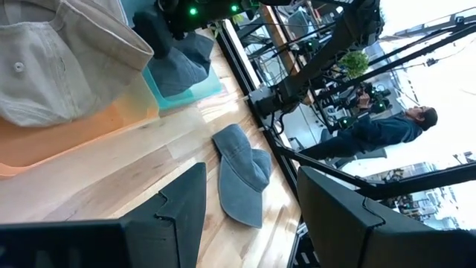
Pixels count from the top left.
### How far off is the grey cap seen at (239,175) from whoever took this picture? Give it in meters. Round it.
Around 0.52 meters.

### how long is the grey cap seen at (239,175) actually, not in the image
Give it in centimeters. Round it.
Looks like 22 centimeters.

